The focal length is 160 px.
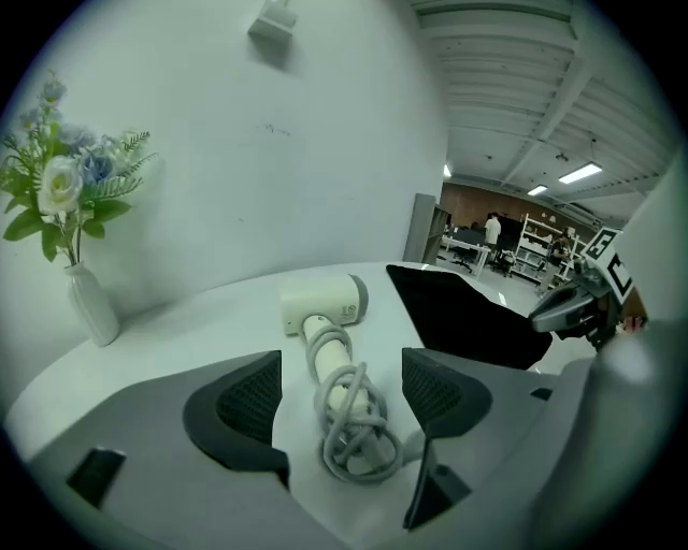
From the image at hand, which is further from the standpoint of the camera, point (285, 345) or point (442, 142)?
point (442, 142)

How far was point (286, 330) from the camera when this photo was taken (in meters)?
0.194

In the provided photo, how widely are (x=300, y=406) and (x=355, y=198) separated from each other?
1.832 feet

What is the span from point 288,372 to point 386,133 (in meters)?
0.807

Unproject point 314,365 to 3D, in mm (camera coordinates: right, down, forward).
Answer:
(-29, 88, 141)

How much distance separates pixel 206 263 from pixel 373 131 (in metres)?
0.652

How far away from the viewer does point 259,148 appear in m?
0.252

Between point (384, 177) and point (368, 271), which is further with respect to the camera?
point (384, 177)

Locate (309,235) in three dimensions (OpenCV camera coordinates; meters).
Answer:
(-0.097, -0.103, 0.429)

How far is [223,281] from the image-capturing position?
0.954 ft

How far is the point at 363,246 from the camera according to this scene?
0.666m

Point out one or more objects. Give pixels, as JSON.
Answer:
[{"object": "long ceiling strip lamp", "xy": [581, 172]}]

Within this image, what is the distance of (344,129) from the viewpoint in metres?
0.380

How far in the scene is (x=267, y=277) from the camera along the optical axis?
0.345 meters

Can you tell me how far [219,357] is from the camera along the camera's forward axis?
0.530ft

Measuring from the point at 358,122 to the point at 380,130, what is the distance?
0.142 meters

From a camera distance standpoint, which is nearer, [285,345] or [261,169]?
[285,345]

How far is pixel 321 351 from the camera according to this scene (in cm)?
14.2
